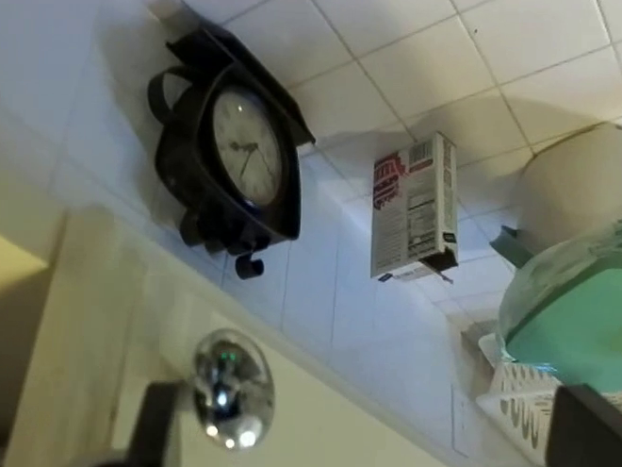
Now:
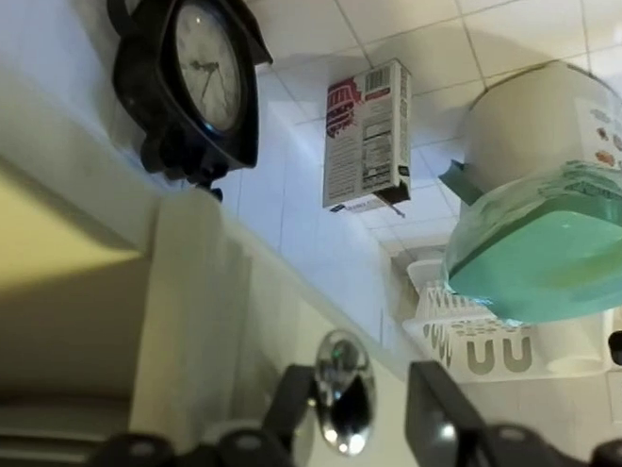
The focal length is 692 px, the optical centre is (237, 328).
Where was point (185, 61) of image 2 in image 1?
[223, 143]
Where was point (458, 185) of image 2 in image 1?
[509, 250]
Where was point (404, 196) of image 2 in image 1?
[451, 262]
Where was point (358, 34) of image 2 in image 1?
[397, 110]
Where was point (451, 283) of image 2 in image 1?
[509, 350]
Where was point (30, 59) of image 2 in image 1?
[76, 147]
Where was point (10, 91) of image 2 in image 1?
out of view
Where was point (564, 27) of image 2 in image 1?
[606, 90]
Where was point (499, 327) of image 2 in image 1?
hidden
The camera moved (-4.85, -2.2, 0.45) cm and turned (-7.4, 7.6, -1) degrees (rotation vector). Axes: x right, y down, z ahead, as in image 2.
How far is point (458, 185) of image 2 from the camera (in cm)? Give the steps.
Same point in image 1: (509, 250)
Lens distortion: small
Without the rotation = (509, 250) rotated by (7.4, -7.6, 1) degrees = (414, 167)
Disparity in x = 414 - 458 = -44 px
Pixels from centre = 414 - 237 = 177 px
Depth = (focal length · move right - pixels from centre · move ahead) / disparity = (692 · (-4.85) - 177 · 0.45) / (-44) = (-3356.2 - 79.65) / (-44) = -3435.85 / (-44) = 78.1 cm
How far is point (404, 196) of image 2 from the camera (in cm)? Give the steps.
Same point in image 1: (451, 262)
Lens distortion: small
Without the rotation = (451, 262) rotated by (7.4, -7.6, 1) degrees = (359, 177)
Disparity in x = 359 - 404 = -45 px
Pixels from centre = 359 - 237 = 122 px
Depth = (focal length · move right - pixels from centre · move ahead) / disparity = (692 · (-4.85) - 122 · 0.45) / (-45) = (-3356.2 - 54.9) / (-45) = -3411.1 / (-45) = 75.8 cm
